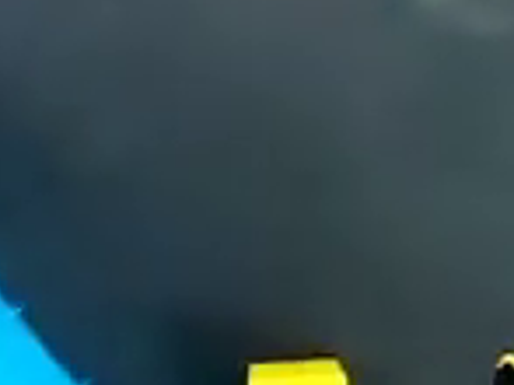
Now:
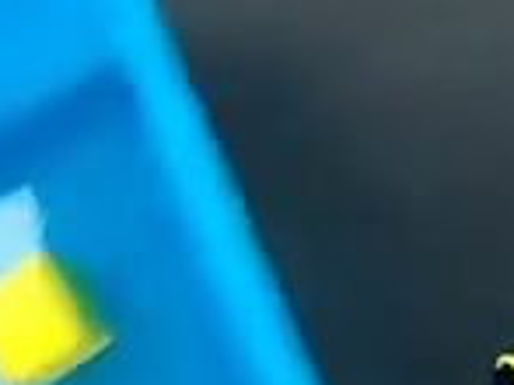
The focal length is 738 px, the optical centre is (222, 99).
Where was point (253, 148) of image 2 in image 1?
out of view
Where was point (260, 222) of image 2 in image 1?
out of view
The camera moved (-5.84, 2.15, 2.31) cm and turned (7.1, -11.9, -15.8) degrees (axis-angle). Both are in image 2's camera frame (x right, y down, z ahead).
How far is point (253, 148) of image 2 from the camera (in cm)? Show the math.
Same point in image 1: out of view, so can't triangulate
Depth by eye ~ 24.3 cm
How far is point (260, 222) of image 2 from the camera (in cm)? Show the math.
Same point in image 1: out of view, so can't triangulate
Depth by eye ~ 23.5 cm
